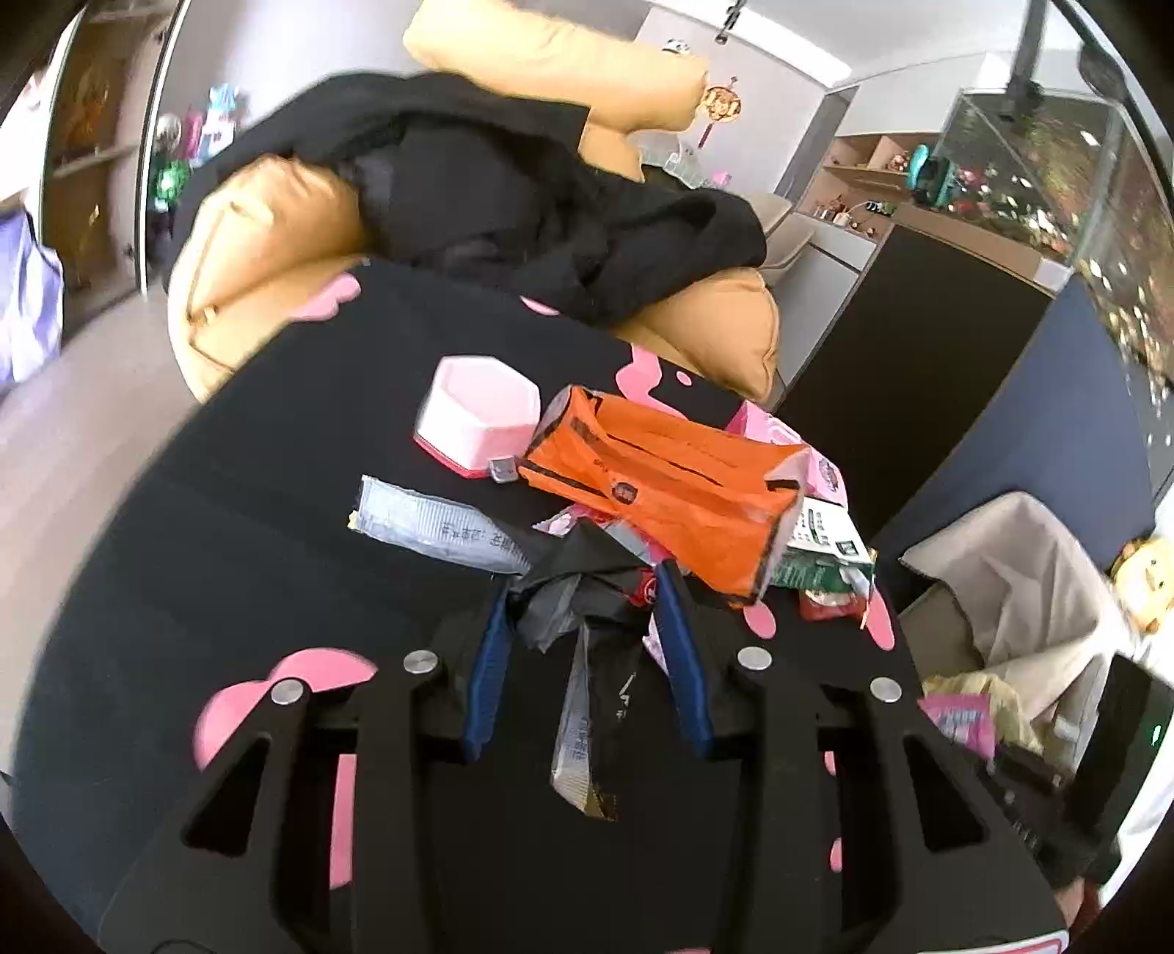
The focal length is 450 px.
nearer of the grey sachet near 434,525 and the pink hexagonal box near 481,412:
grey sachet
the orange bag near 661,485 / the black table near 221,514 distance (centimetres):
20
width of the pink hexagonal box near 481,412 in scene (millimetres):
59
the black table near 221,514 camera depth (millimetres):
146
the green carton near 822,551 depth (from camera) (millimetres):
245
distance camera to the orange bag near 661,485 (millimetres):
200
